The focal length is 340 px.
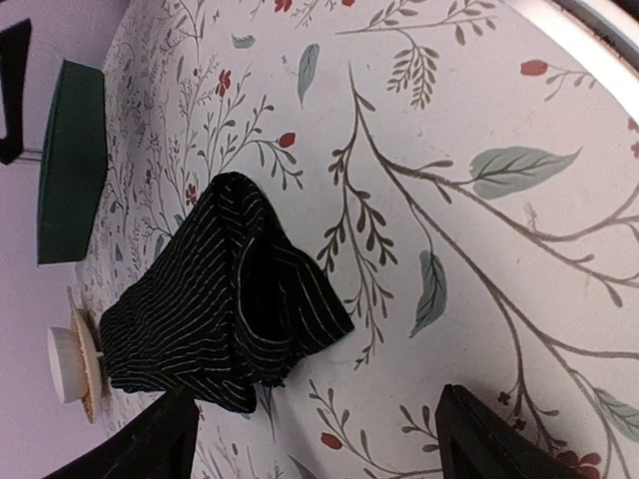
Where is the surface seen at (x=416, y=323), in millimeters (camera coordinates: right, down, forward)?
(32, 29, 105)

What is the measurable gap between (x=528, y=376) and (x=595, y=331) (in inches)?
0.92

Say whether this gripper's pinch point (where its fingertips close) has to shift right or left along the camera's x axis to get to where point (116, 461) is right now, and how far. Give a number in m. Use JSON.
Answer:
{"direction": "left", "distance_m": 0.042}

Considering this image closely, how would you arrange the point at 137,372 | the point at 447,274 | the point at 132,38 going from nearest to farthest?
the point at 447,274
the point at 137,372
the point at 132,38

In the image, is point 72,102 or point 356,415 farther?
point 72,102

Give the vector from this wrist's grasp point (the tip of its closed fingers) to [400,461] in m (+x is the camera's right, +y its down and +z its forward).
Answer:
(0.031, 0.032, 0.011)

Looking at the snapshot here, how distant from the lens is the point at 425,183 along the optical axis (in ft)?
0.342

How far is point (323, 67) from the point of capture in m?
0.134

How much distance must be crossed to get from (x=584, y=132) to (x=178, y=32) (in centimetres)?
31.0

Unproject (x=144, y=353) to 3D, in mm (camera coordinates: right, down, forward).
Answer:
(-126, 87, 217)

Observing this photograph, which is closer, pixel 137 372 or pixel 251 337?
pixel 251 337

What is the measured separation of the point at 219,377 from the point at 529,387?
0.131m

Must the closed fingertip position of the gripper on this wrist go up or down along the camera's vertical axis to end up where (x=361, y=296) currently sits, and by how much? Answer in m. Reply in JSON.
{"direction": "up", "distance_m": 0.030}

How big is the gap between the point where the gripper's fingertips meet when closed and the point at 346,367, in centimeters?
3.1

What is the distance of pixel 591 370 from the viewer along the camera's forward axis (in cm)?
6.7

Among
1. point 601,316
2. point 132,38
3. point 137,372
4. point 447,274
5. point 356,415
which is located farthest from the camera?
point 132,38

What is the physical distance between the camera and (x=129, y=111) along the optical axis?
1.074 feet

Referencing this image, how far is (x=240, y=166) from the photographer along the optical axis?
17.1 cm

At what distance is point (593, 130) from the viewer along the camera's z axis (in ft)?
0.224

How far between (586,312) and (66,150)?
476 millimetres

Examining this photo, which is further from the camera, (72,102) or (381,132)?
(72,102)

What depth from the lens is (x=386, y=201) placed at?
4.48 inches

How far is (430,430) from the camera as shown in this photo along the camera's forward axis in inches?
3.86

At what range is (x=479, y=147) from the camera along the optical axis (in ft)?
0.302

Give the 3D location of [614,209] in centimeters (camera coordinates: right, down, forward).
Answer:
(7.8, -0.7, 6.5)

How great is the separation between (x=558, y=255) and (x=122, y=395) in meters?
0.449

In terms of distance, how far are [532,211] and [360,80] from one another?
79 mm
